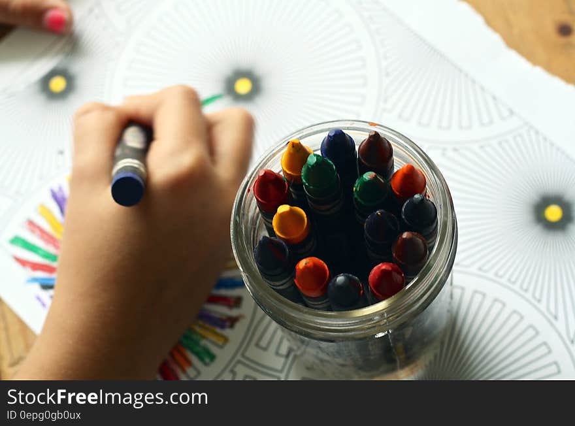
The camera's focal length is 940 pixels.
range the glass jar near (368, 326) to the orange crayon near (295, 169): 55 millimeters.
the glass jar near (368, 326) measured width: 88 millimeters.
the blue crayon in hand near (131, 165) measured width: 13 millimeters.
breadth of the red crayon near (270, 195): 11 millimeters.
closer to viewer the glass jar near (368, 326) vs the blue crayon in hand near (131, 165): The glass jar.
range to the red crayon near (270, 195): 302 millimeters.
